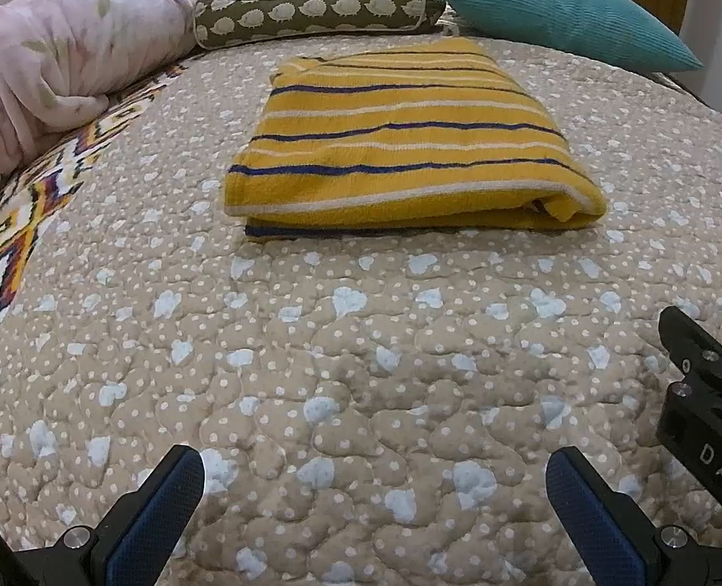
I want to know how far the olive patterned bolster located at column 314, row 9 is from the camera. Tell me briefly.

The olive patterned bolster located at column 314, row 9 sits about 51.6 cm away.

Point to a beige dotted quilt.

column 380, row 378

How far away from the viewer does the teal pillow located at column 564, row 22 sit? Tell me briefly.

That's 44.0 cm.

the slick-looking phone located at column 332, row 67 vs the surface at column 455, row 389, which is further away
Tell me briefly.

I don't see any slick-looking phone in this image.

